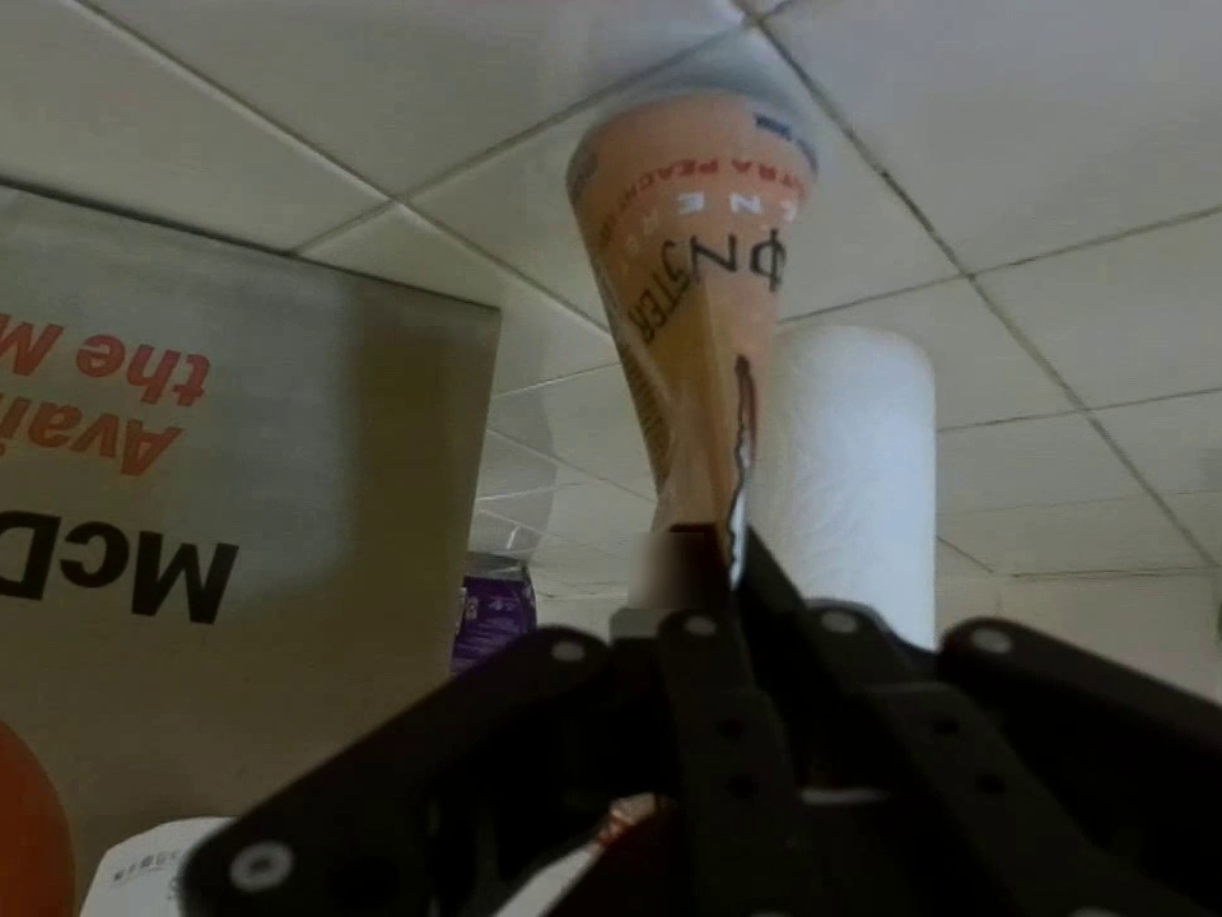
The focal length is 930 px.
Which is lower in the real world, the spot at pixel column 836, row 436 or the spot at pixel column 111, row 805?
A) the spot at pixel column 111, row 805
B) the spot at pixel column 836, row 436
B)
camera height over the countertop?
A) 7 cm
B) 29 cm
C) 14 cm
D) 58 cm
C)
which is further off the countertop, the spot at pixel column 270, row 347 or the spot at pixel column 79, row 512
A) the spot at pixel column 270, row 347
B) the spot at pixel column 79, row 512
B)
